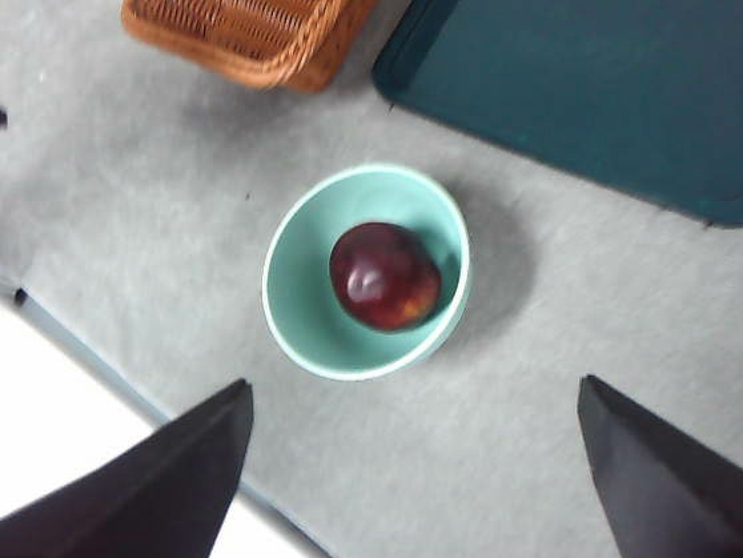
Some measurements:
- Which way is the bowl at pixel [294, 284], left or right of the gripper jaws?
= left
- how far forward along the gripper's axis is the plum at pixel [385, 276] relative to the finger tips
In centimetres, please. Leave out the unit.
= 18.3
- Q: lateral offset of the dark flat tray at pixel [618, 68] from the end effector's fingertips. In centimetres, please.
= 12.1 to the right
- So if I just push forward from here, do I pass within 3 cm of the plum at pixel [385, 276]? Answer yes or no.
= No.
